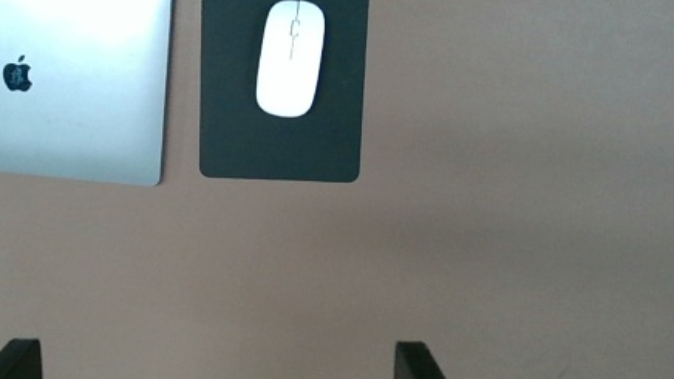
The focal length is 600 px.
**Question:** How much jaw opening does the white mouse require, in millimeters? Roughly is fine.
**Answer:** The true width of the white mouse is 59 mm.

**Question:** Measure the straight-line distance from the silver laptop at x=14, y=68 to the white mouse at x=297, y=22. (Unit: millimeters) Roughly is fine.
**Answer:** The actual distance between the silver laptop at x=14, y=68 and the white mouse at x=297, y=22 is close to 287 mm.

**Question:** length the white mouse please
(Unit: millimeters) Roughly is fine.
**Answer:** At its longest, the white mouse measures roughly 114 mm.

**Question:** Depth to the white mouse, please. (Unit: millimeters) Roughly is fine.
**Answer:** The white mouse has a depth from the camera of 575 mm.

**Question:** For this image, determine the depth of the silver laptop. (Unit: millimeters) Roughly is fine.
**Answer:** The camera sees the silver laptop at a depth of 602 mm.

